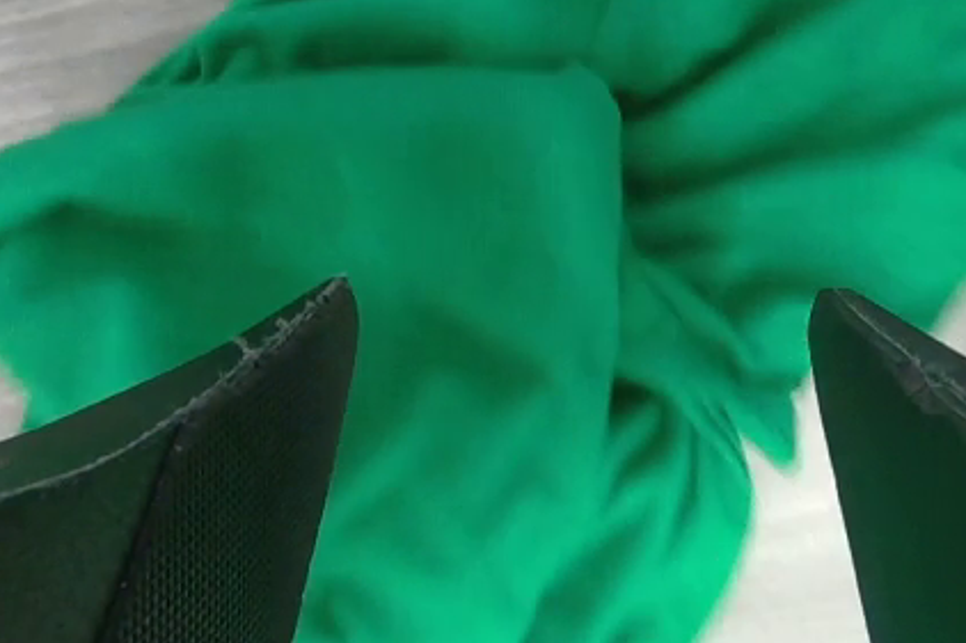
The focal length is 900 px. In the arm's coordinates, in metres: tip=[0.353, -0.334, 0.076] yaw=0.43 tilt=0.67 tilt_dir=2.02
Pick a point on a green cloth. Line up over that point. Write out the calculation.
Green cloth: at (733, 24)
Where the gripper would land: (592, 286)
Offset right in the picture ≈ 0.029 m
Offset up in the picture ≈ 0.046 m
Picture right, in the arm's axes = (cos(yaw), sin(yaw)) = (cos(0.43), sin(0.43)) = (0.909, 0.417)
Picture up, in the arm's axes = (-sin(yaw), cos(yaw)) = (-0.417, 0.909)
Move = offset right × picture right + offset up × picture up = 0.029 × (0.909, 0.417) + 0.046 × (-0.417, 0.909) = (0.007, 0.054) m
New position = tip + move = (0.353, -0.334) + (0.007, 0.054) = (0.360, -0.280) m
Length of the move = √(0.007² + 0.054²) = 0.054 m
Lined up before moving (within 0.02 m)? 0.054 ≥ 0.02, so no
